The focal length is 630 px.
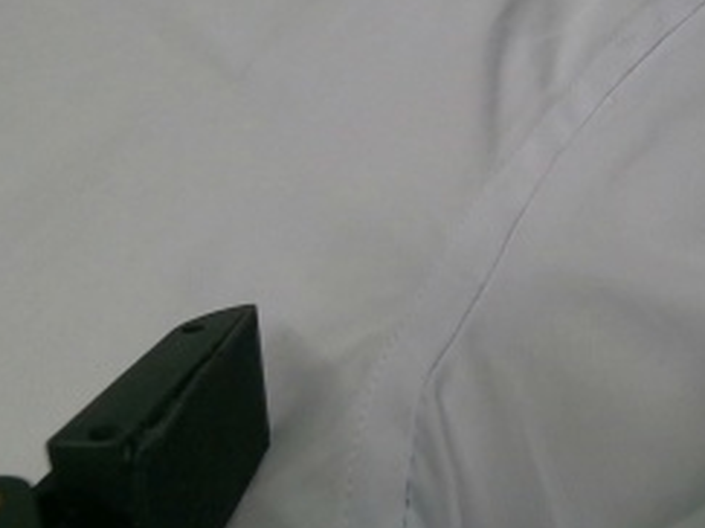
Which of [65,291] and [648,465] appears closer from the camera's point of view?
[648,465]

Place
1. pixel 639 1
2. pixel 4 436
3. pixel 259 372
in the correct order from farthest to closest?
1. pixel 639 1
2. pixel 4 436
3. pixel 259 372

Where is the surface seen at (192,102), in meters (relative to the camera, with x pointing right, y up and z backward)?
(-0.033, 0.034, -0.144)

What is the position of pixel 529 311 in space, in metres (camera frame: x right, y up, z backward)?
(0.031, -0.008, -0.107)

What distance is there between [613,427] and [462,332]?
29mm

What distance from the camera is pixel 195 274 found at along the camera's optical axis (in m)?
0.12

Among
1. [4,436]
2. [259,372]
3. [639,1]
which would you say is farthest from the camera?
[639,1]

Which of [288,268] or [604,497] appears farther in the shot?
[288,268]

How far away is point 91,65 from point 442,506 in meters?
0.12

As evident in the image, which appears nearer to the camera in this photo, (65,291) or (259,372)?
(259,372)

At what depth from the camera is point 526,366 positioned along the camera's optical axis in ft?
0.34

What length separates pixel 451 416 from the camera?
0.328ft

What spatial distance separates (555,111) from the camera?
0.13 metres

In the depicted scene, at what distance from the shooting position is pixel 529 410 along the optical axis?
99 mm

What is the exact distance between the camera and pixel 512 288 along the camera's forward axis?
0.11m

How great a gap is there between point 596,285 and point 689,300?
1.7 cm

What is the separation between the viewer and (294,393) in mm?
106

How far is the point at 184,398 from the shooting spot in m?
0.07

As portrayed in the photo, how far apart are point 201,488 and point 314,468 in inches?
1.14

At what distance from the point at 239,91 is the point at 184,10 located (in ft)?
0.11

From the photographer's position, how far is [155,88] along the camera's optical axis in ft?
0.48

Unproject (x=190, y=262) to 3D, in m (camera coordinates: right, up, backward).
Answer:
(-0.029, 0.000, -0.122)

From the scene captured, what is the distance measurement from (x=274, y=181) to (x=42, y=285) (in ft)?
0.15
